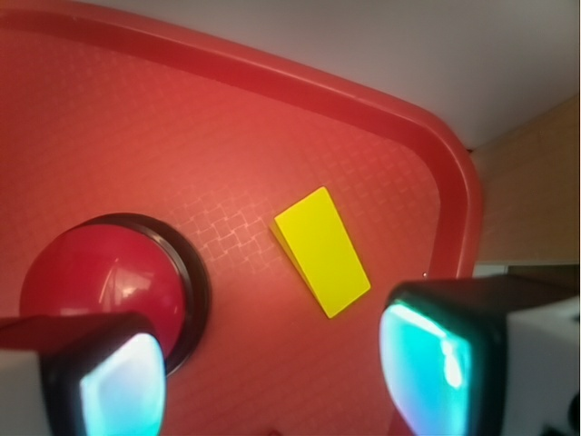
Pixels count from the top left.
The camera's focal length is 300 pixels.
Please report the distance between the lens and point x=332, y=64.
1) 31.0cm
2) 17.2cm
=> 2
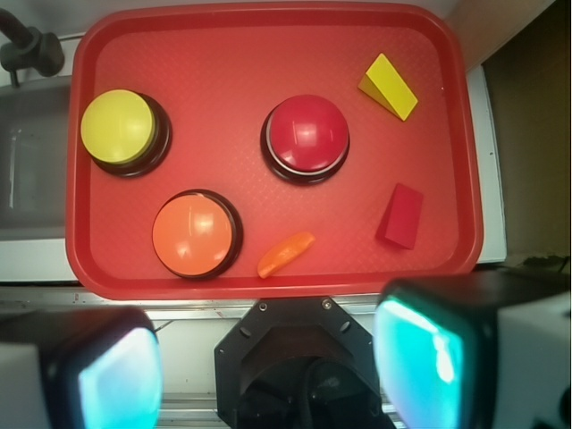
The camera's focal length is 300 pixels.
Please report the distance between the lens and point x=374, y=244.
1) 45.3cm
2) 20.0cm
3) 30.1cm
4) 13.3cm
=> 3
